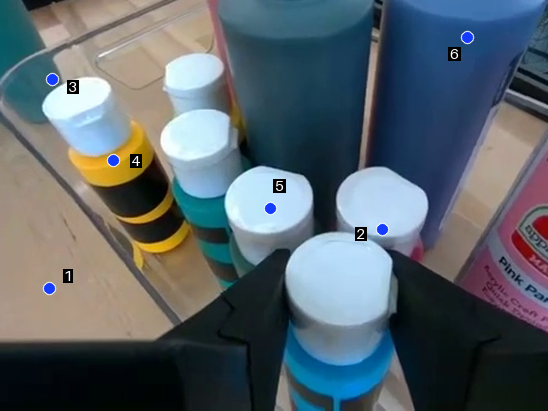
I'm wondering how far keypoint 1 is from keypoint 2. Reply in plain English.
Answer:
approx 203 mm
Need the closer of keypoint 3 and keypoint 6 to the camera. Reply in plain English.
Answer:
That's keypoint 6.
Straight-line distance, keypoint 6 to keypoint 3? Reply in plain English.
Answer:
Somewhere around 313 mm.
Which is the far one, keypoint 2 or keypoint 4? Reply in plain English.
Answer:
That would be keypoint 4.
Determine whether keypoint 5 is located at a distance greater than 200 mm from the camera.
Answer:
Nope
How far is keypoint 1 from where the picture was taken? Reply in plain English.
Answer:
It's roughly 223 mm from the lens.
